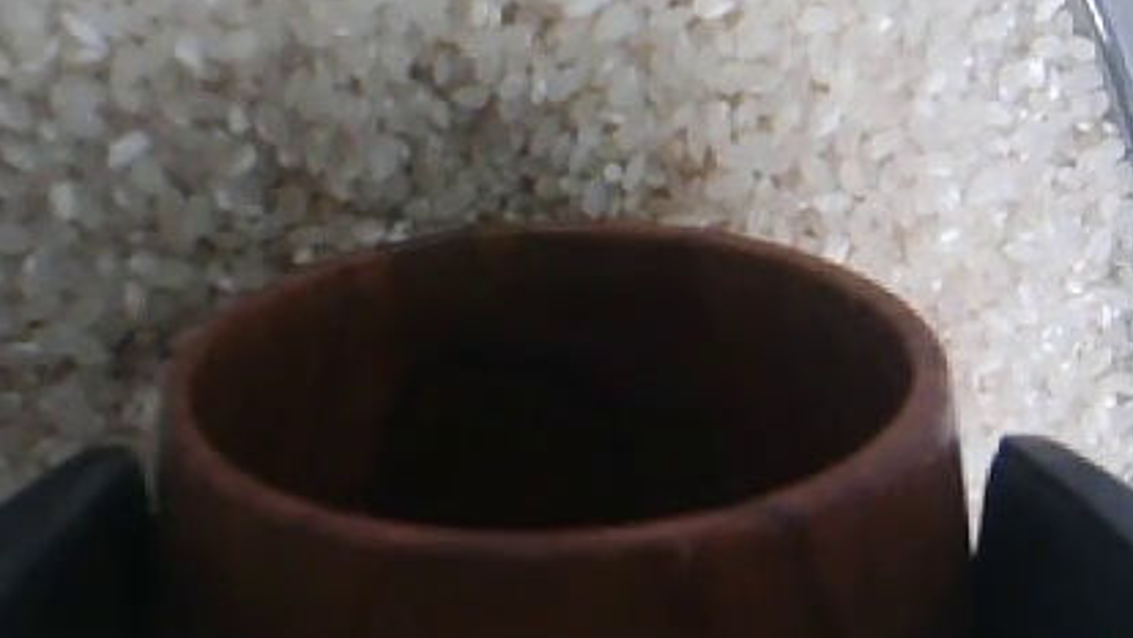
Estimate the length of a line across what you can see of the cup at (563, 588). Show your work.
Physical size ≈ 6.0 cm
Endpoints: (160, 588), (970, 588)
Size in the image = 970 - 160 = 810 px
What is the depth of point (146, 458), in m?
0.138
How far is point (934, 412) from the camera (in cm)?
10.1
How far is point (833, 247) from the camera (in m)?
0.157
